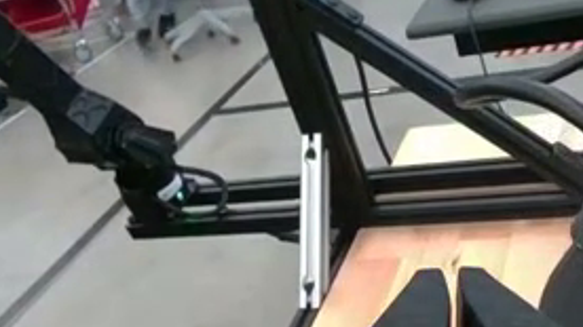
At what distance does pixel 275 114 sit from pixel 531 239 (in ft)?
8.816

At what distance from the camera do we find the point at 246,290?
6.845 ft

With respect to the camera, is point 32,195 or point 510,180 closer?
point 510,180

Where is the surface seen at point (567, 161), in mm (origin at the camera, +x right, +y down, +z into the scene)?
(228, -2, 541)

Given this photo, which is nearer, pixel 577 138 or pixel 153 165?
pixel 577 138

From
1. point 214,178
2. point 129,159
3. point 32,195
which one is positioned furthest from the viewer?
point 32,195

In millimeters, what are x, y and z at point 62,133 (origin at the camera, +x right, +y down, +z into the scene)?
(-225, -29, 728)

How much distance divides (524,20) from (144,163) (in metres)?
0.480

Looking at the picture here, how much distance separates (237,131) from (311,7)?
2.648 meters

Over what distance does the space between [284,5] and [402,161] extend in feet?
0.792

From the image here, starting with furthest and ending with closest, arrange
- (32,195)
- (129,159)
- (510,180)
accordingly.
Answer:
(32,195), (129,159), (510,180)

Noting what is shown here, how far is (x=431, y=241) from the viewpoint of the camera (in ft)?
1.970

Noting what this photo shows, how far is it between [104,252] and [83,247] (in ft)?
0.384

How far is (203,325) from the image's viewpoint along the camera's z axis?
200.7 cm

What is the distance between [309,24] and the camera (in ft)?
1.842

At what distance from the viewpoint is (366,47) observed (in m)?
0.552

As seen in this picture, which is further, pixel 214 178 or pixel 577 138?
pixel 214 178

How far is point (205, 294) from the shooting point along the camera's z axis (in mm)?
2148

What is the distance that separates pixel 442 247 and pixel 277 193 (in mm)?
217

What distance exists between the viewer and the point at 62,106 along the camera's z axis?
2.332 ft

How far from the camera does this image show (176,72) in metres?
4.134

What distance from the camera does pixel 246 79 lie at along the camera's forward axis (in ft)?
12.100

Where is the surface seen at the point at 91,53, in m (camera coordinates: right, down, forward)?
(-1.339, -0.752, 4.966)
